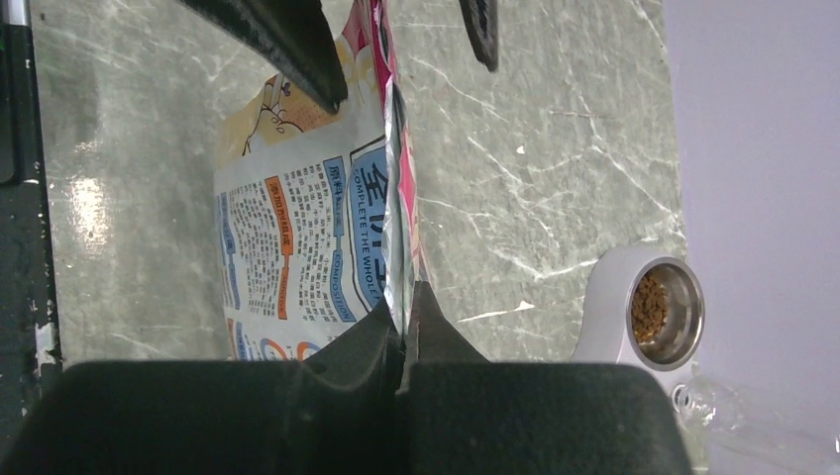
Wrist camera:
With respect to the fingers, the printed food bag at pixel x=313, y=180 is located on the left.
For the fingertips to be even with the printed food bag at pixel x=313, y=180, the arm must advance 0.051 metres.
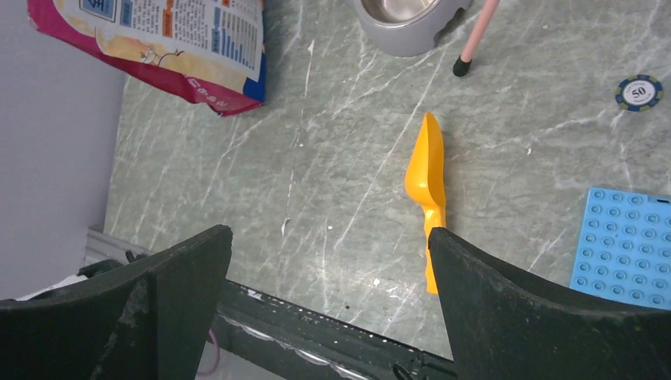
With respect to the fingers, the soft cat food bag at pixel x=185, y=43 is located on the left.
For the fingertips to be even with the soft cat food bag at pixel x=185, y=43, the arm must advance 0.353 metres.
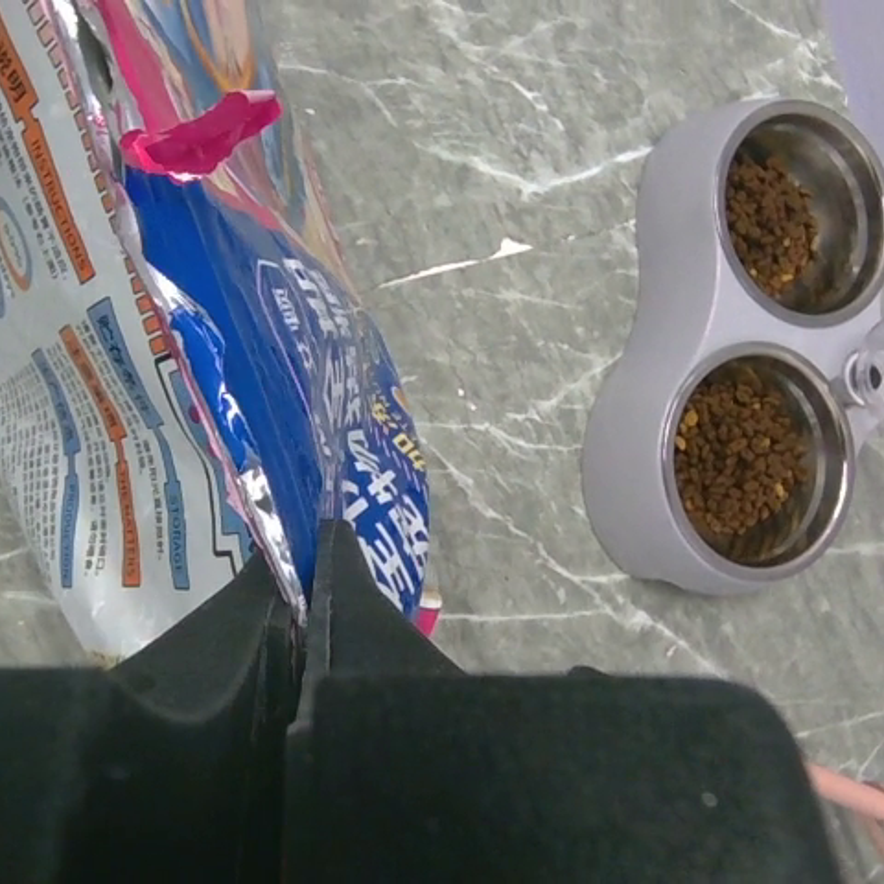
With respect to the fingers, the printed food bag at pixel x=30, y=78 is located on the left.
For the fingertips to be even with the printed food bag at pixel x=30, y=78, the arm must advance 0.080 metres.
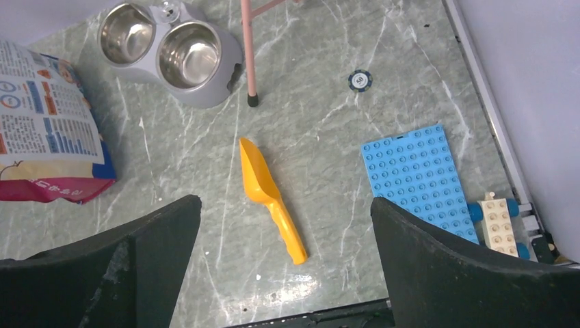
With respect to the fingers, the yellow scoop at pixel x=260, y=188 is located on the left.
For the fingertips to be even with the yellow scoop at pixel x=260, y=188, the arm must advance 0.191 metres.
